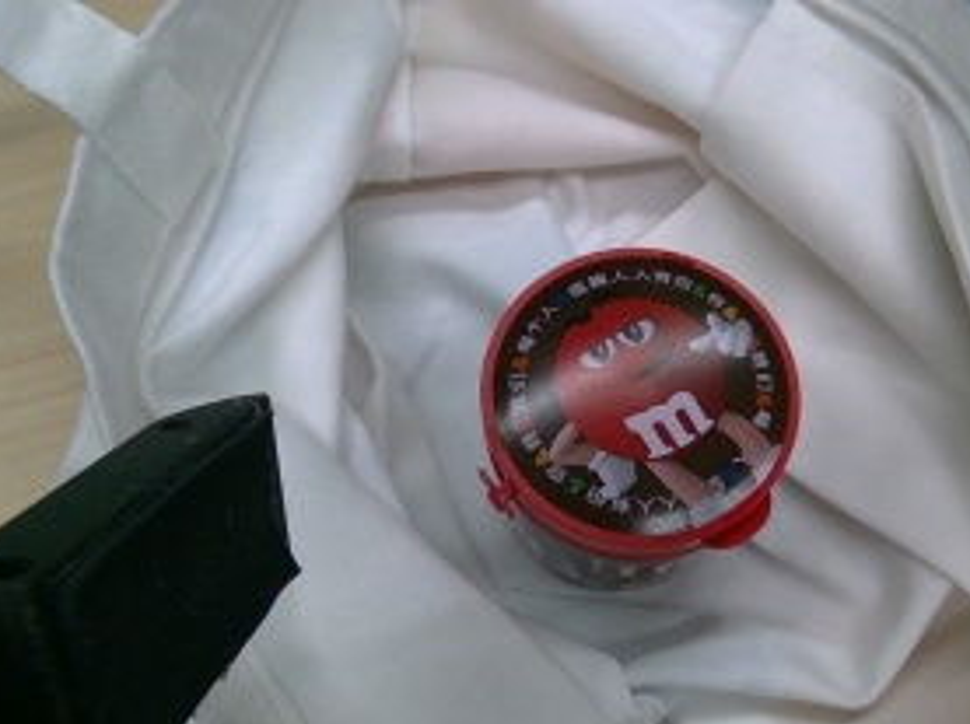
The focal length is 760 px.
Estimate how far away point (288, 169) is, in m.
0.189
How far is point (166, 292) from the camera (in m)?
0.167
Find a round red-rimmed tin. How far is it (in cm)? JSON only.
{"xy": [642, 375], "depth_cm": 15.1}
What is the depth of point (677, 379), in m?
0.151
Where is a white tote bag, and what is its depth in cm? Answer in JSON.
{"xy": [358, 159], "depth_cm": 20.4}
